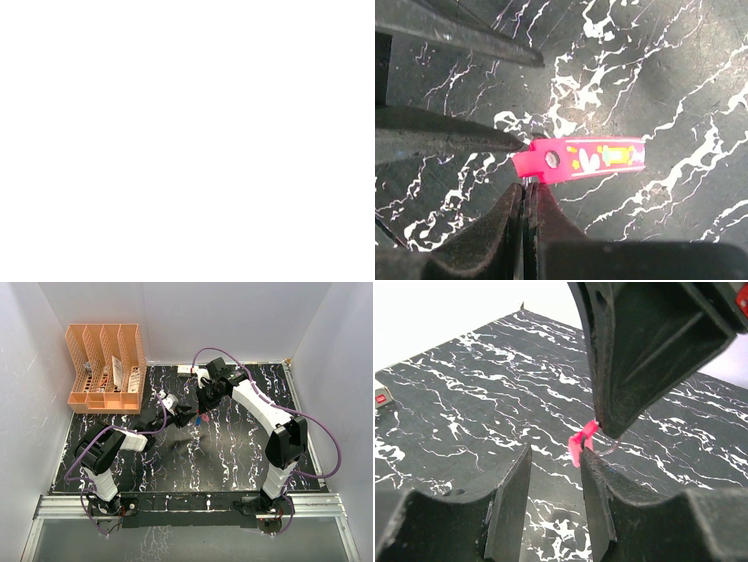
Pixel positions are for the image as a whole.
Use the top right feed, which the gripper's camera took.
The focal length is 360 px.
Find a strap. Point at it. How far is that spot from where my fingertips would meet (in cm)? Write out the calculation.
Where the fingertips would meet: pixel (525, 188), depth ≈ 14.9 cm
Strap: pixel (586, 159), depth ≈ 16.2 cm
Forward = object depth - fingertip depth = 16.2 - 14.9 = 1.3 cm
Right of the fingertips ≈ 2.6 cm
Down from the fingertips ≈ -1.2 cm
Distance = sqrt(forward^2 + right^2 + down^2) = sqrt(1.3^2 + 2.6^2 + (-1.2)^2) = 3.1 cm
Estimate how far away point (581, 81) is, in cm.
29.1
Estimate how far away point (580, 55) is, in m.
0.285
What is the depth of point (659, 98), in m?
0.278
